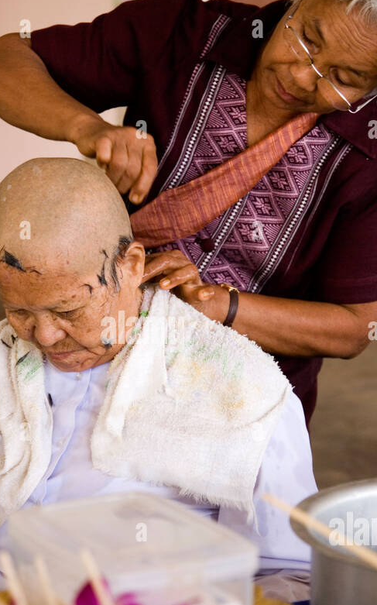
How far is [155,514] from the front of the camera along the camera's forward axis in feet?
3.80

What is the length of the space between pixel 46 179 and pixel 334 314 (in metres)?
0.60

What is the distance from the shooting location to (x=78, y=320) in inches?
64.4

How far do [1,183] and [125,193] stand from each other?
0.22m

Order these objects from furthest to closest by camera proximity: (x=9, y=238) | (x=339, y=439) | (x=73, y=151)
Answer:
(x=73, y=151) > (x=339, y=439) > (x=9, y=238)

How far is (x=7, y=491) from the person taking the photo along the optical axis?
1667 mm

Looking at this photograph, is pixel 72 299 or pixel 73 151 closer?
pixel 72 299

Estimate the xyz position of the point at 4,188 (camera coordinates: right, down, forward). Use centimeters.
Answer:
(-25, -15, 157)

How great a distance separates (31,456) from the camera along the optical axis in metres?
1.69

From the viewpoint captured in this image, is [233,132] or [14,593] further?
[233,132]

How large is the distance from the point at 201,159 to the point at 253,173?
0.32ft

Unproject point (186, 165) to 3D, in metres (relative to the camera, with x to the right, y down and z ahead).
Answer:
(0.00, -0.23, 1.95)

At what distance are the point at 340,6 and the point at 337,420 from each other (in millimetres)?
3312

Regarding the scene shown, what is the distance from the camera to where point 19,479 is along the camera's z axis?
1.68 m

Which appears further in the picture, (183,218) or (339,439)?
(339,439)

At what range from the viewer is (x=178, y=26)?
2.00 meters

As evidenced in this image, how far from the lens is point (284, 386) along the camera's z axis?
176 cm

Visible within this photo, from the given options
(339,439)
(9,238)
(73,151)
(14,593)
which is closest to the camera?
(14,593)

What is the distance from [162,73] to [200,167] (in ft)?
0.58

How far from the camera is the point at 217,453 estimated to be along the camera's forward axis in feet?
5.55

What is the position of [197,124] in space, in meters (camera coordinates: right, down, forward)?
(0.01, -0.30, 1.94)

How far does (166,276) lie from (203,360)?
0.14 meters

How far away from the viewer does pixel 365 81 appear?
172 cm
